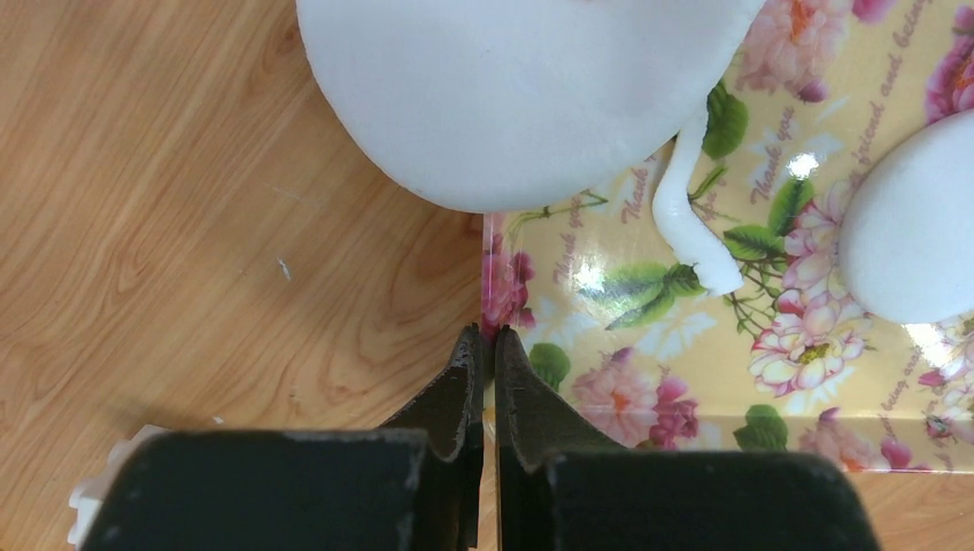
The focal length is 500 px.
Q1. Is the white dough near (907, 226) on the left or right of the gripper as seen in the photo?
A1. Right.

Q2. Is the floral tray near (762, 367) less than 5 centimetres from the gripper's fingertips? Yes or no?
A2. No.

